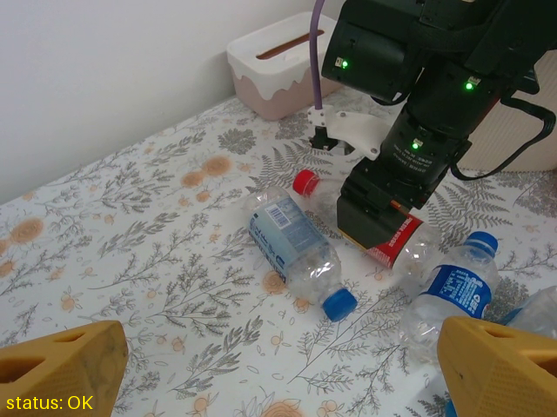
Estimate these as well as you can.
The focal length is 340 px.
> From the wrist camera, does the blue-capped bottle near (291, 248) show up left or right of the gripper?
right
